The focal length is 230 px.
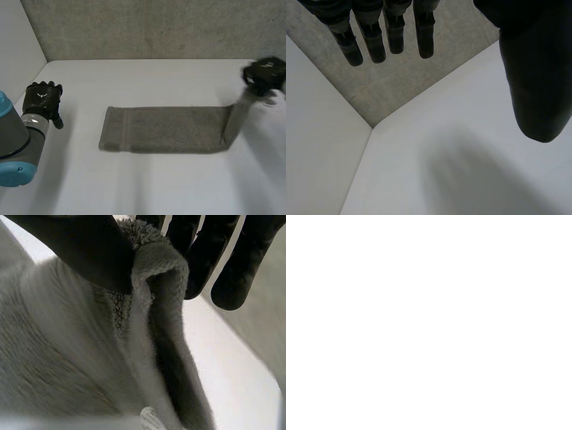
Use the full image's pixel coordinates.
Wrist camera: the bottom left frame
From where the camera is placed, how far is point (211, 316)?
0.584 m

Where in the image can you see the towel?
[152,291]

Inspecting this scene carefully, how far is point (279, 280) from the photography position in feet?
1.672

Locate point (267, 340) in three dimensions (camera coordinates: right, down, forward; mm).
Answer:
(319, 47, 567)

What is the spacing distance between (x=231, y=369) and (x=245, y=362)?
0.231 ft

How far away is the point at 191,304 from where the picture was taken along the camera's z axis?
0.559 meters

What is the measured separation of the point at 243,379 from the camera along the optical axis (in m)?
0.516

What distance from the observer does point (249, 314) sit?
0.571m

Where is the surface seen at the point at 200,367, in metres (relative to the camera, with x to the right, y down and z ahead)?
(0.114, 0.090, 0.452)

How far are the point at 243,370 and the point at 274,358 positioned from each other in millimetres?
113

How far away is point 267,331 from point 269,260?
0.583 feet

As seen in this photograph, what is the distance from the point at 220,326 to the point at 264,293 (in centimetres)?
13.3

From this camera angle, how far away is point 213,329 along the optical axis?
54.8cm

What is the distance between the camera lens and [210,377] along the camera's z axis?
1.492 ft

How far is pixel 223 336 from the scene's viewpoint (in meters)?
0.560
